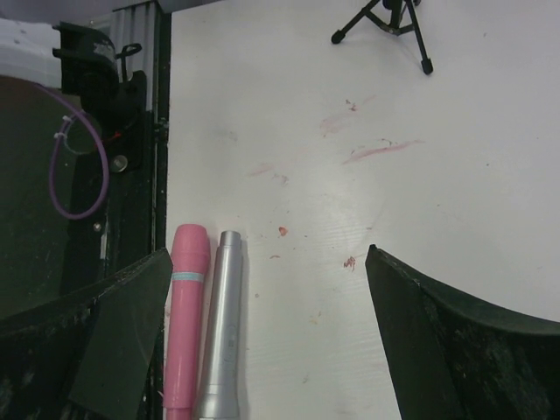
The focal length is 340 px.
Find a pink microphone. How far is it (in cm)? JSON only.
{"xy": [191, 244], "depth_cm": 40.7}
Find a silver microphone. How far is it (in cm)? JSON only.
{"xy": [216, 400], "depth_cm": 33.7}
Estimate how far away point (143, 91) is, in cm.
57.0
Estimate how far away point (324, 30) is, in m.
0.570
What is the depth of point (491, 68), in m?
0.488
